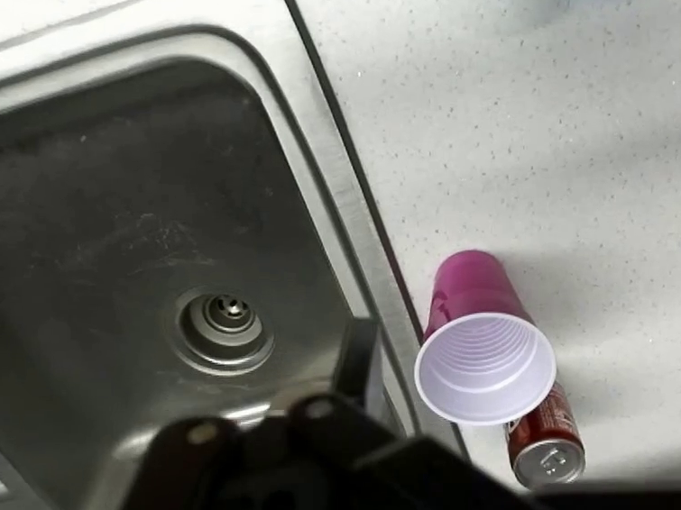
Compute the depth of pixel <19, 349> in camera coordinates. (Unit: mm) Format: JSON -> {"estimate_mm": 707}
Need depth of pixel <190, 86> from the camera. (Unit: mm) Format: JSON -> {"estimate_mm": 539}
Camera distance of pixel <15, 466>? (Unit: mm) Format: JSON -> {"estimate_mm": 688}
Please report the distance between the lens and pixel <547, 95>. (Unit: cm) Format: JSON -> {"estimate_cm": 44.6}
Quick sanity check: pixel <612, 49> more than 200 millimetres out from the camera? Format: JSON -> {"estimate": true}
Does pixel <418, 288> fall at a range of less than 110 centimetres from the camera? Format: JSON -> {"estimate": true}
